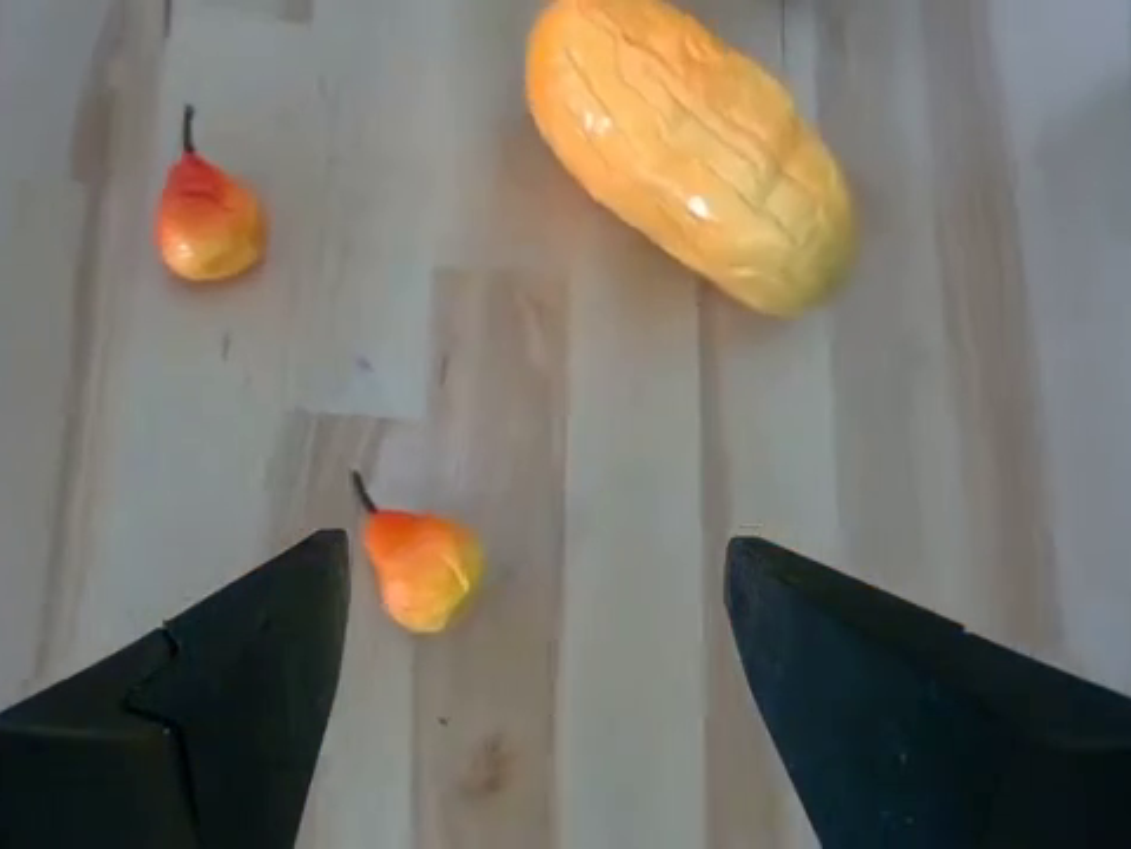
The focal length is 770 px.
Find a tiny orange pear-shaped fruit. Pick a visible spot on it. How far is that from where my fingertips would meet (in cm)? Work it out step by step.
Where the fingertips would meet: at (541, 565), depth ≈ 11.0 cm
Tiny orange pear-shaped fruit: at (210, 220), depth ≈ 20.4 cm
Ahead = object depth - fingertip depth = 20.4 - 11.0 = 9.4 cm
Right of the fingertips ≈ -8.0 cm
Down from the fingertips ≈ -7.6 cm
Straight-line distance = √(ahead² + right² + down²) = √(9.4² + (-8.0)² + (-7.6)²) = 14.5 cm
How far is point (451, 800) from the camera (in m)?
0.21
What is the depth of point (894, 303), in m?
0.26
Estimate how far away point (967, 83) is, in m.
0.28
